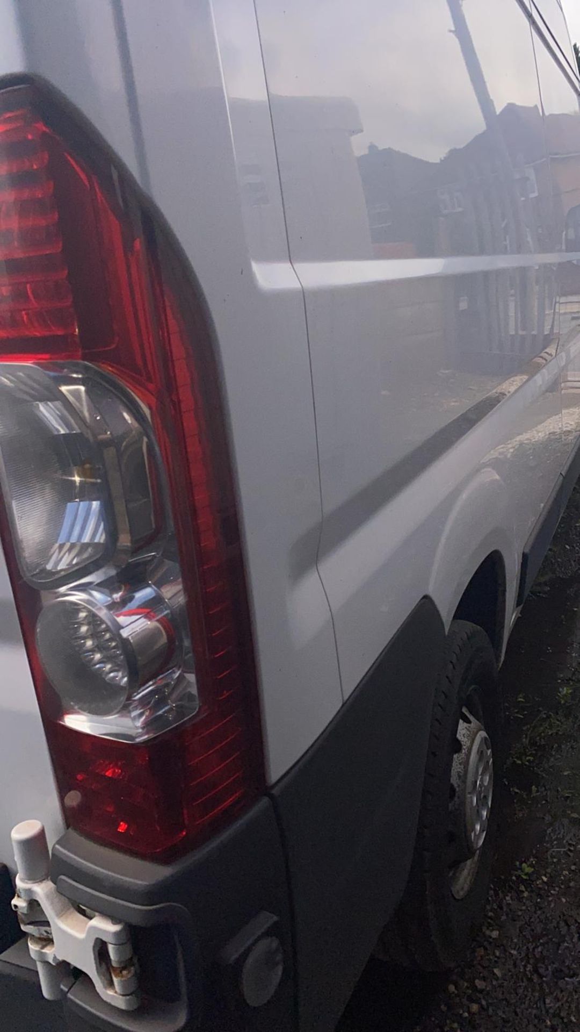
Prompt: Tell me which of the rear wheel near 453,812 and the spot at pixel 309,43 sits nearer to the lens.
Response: spot at pixel 309,43

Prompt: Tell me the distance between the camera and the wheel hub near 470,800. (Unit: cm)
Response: 228

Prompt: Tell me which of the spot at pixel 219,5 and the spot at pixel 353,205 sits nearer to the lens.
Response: spot at pixel 219,5

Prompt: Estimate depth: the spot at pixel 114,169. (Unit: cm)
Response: 134

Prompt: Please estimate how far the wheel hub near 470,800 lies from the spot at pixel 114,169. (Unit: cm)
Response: 146

